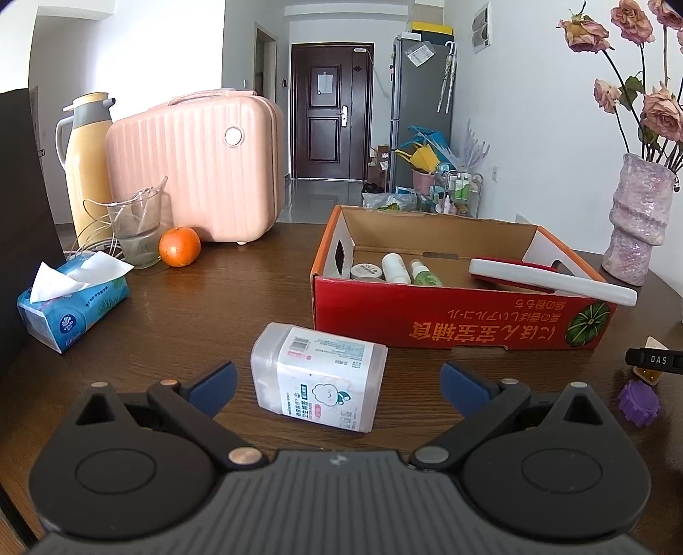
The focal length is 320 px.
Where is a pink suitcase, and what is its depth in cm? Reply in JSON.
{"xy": [217, 143], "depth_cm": 40.5}
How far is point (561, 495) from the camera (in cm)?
3.9
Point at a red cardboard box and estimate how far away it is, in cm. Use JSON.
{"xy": [470, 311], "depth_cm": 26.3}
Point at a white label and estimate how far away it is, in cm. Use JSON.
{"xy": [321, 369], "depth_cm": 18.5}
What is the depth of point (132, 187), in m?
0.434
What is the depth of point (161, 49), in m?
1.931
